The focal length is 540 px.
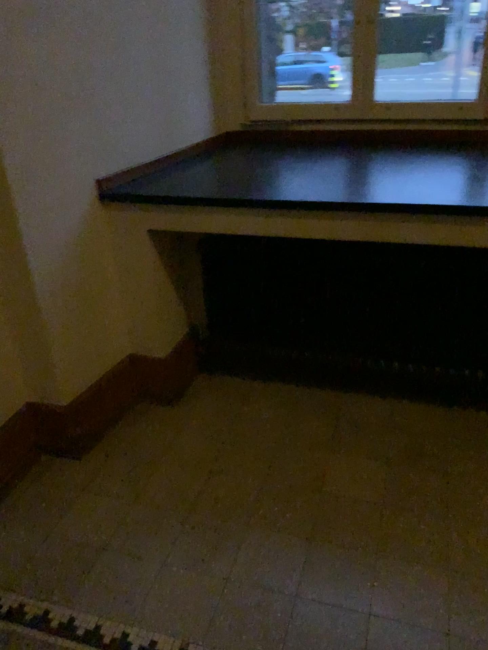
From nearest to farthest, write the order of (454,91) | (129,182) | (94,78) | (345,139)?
(94,78), (129,182), (454,91), (345,139)

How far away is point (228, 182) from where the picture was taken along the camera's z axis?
8.47ft

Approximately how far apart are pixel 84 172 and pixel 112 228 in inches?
9.1

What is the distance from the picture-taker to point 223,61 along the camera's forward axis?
8.45ft

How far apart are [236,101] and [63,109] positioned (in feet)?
3.72

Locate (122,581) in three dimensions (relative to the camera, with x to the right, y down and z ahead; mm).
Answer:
(-348, 760, 1565)

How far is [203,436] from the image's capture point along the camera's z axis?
83.7 inches

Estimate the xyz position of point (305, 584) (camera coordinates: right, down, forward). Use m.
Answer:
(0.18, 0.75, 1.53)

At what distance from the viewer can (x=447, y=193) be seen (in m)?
1.85

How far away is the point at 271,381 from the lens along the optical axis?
8.00 ft

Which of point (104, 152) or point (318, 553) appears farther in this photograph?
point (104, 152)

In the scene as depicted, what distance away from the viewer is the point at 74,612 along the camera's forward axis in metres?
1.49

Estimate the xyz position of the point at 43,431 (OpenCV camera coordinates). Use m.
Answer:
(-0.75, 0.43, 2.03)

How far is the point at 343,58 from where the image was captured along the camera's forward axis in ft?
8.03

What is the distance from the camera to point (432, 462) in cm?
193

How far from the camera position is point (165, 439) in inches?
83.4

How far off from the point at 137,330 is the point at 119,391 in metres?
0.26

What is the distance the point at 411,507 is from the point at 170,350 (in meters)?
1.12

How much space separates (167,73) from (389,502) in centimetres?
186

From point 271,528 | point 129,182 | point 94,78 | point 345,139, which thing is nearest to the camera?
point 271,528

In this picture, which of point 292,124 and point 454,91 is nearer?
point 454,91

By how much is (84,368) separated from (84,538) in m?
0.63

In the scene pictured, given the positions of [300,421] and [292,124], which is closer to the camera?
[300,421]
